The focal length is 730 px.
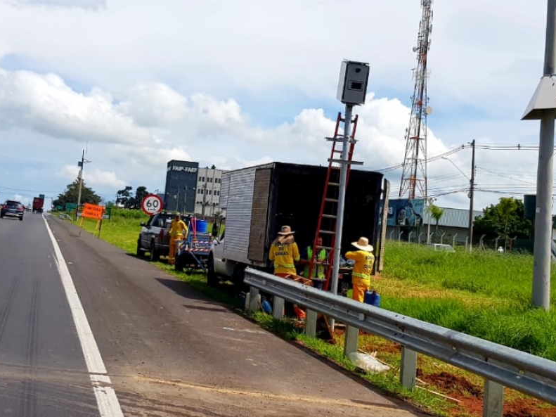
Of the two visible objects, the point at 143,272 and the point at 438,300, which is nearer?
the point at 438,300

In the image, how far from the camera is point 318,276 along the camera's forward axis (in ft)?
47.2

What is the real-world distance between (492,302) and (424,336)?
10.9m

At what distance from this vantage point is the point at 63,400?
649 centimetres

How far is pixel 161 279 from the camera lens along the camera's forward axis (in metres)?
19.0

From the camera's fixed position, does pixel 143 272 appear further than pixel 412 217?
No

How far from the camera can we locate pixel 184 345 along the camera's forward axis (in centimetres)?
964

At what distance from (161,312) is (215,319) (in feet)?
3.17

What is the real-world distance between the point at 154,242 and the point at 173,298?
37.5ft

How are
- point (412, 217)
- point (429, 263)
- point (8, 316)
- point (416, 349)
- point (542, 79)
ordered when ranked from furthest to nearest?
1. point (412, 217)
2. point (429, 263)
3. point (542, 79)
4. point (8, 316)
5. point (416, 349)

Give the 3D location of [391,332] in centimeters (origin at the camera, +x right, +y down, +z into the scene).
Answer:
(136, 149, 870)

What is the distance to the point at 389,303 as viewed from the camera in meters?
14.7

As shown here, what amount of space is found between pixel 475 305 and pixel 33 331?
10.1 meters

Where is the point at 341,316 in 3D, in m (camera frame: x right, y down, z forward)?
(0.87, 1.48, 9.96)

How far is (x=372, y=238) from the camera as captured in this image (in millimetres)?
14663

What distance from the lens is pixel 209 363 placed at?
8.65 metres

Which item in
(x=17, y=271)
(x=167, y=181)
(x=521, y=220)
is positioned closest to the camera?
(x=17, y=271)

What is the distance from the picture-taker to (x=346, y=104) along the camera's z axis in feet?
39.3

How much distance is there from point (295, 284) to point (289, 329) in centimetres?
73

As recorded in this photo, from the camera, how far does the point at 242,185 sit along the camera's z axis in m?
16.3

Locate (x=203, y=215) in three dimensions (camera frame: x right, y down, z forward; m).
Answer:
(-2.29, 0.22, 22.61)

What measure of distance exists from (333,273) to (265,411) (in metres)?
5.49

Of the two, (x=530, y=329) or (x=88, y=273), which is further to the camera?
(x=88, y=273)
